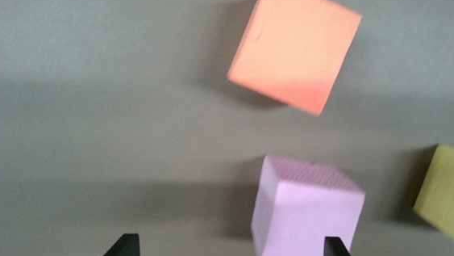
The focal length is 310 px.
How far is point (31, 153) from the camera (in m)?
0.236
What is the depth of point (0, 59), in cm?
22.1
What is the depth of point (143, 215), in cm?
25.4
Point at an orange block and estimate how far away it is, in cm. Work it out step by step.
Pixel: (298, 36)
Endpoints: (247, 25), (341, 65)
Size in the image = √((341 − 247)² + (65 − 25)²) = 102 px
Real size ≈ 6.0 cm
Depth = focal length × real size ÷ size in the image = 310 × 6.0 ÷ 102 = 18.2 cm
